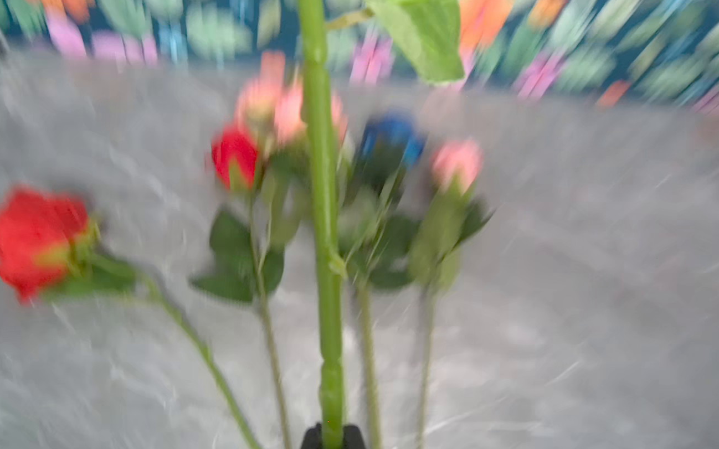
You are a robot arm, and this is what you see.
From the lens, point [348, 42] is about 49.0 cm away.
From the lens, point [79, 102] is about 41.0 cm away.
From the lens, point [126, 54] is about 46.6 cm away.
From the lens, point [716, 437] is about 35.3 cm away.
